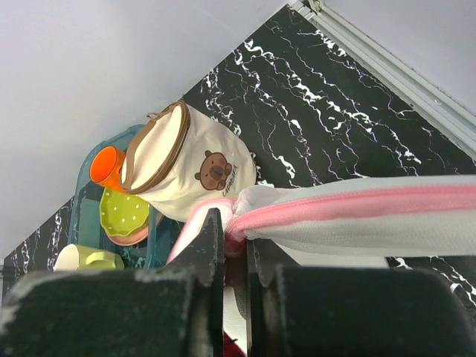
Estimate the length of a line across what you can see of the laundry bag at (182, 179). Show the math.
True span ≈ 17.7 cm
Endpoints: (162, 213), (217, 122)
Span in the image = √((217 - 162)² + (213 - 122)²) = 106 px
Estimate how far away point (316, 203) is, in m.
0.11
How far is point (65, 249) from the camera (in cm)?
56.5
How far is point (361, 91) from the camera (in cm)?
48.9
